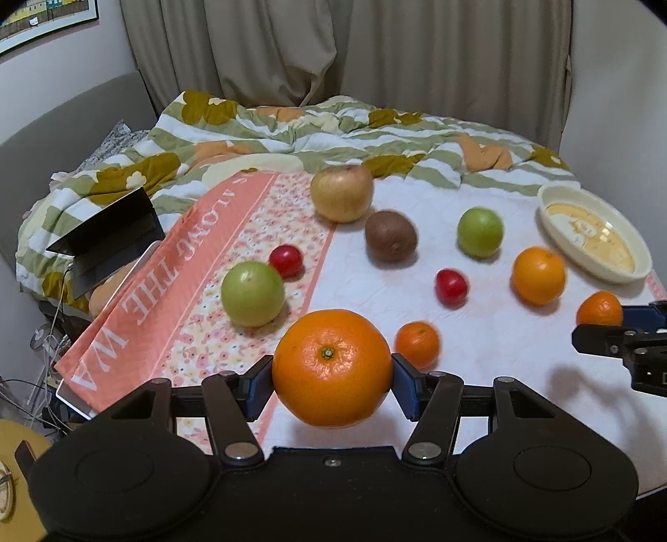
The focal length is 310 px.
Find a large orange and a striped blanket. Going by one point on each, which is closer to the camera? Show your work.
Large orange: pixel (332, 373), depth ~ 12.2 cm
Striped blanket: pixel (202, 130), depth ~ 95.4 cm
Depths: 12.2 < 95.4
Closer: large orange
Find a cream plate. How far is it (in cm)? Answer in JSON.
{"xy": [589, 230], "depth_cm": 33.5}
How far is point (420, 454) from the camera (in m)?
0.060
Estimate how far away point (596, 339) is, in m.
0.135
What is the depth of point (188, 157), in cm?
87.5
